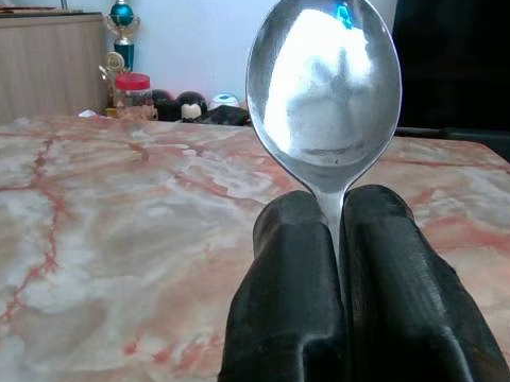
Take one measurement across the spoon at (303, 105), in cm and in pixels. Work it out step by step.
Physical size ≈ 4.0 cm
Opposite edges: (247, 80), (388, 143)
Size in the image = √((388 − 247)² + (143 − 80)²) = 154 px
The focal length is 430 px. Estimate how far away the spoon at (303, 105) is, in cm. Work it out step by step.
Depth = focal length × physical size ÷ size in the image = 430 × 4.0 ÷ 154 = 11.2 cm
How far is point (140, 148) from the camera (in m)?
0.681
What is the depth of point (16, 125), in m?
0.775
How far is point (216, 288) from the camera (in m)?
0.348
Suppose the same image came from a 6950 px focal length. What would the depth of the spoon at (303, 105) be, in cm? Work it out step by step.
Depth = focal length × physical size ÷ size in the image = 6950 × 4.0 ÷ 154 = 180.5 cm
